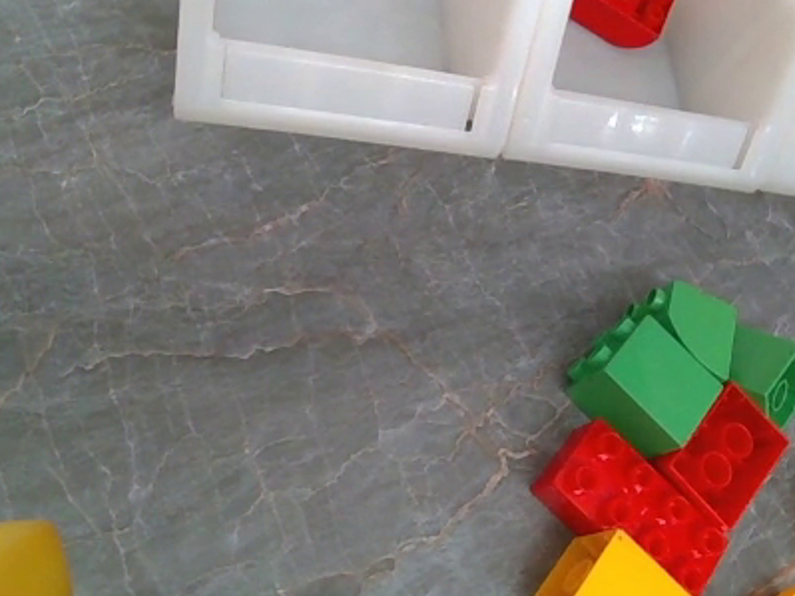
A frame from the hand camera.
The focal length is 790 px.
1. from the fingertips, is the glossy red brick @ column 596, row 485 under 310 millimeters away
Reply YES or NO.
YES
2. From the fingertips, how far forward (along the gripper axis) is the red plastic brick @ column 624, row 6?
I'd say 31 centimeters.
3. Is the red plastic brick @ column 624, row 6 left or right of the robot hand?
Right, no doubt.
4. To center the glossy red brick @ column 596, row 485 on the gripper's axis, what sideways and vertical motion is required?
Move the gripper 5 centimeters to the right and 11 centimeters down.
